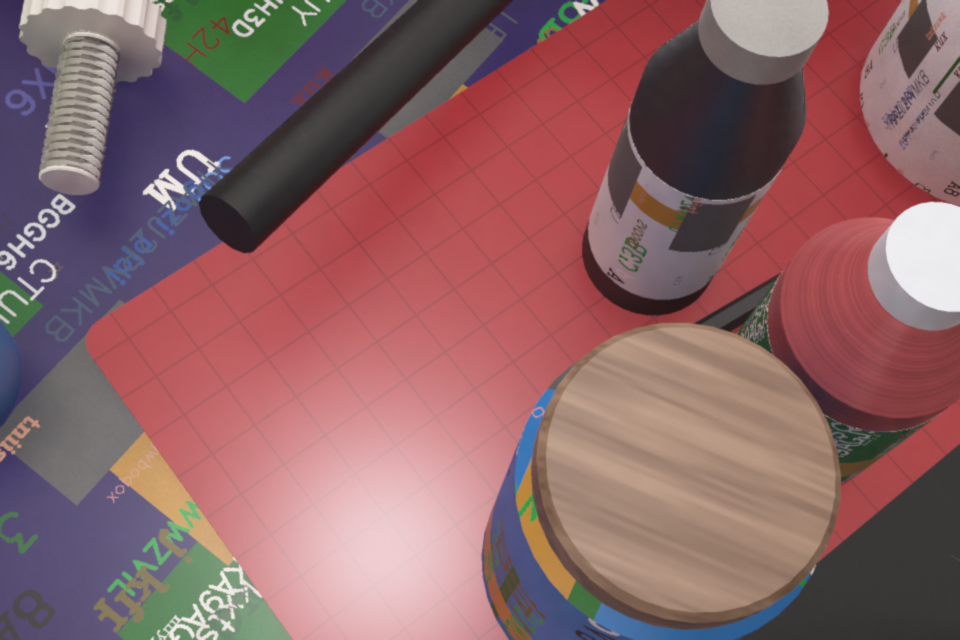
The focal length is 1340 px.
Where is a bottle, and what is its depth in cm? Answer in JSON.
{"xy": [700, 150], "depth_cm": 36.4}
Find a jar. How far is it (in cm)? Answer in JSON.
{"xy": [662, 494], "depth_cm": 31.5}
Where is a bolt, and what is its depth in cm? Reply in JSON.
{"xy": [87, 76], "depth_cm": 44.8}
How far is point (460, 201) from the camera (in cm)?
47.7
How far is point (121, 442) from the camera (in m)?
0.437
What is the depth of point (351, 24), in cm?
50.2
